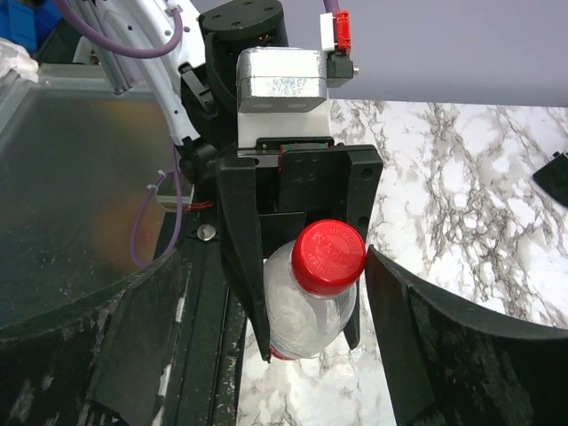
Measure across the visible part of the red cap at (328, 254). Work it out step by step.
Actual span ≈ 3.2 cm
Opposite edges: (328, 220), (328, 295)
Span in pixels = 295 − 220 = 75 px
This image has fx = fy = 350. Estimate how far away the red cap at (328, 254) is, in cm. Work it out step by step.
Distance = focal length × actual span ÷ span in pixels = 350 × 3.2 ÷ 75 = 14.9 cm
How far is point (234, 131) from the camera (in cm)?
32.6
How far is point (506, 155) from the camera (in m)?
0.663
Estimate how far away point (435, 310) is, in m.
0.084
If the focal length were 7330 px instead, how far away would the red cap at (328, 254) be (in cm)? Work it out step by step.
Distance = focal length × actual span ÷ span in pixels = 7330 × 3.2 ÷ 75 = 312.7 cm
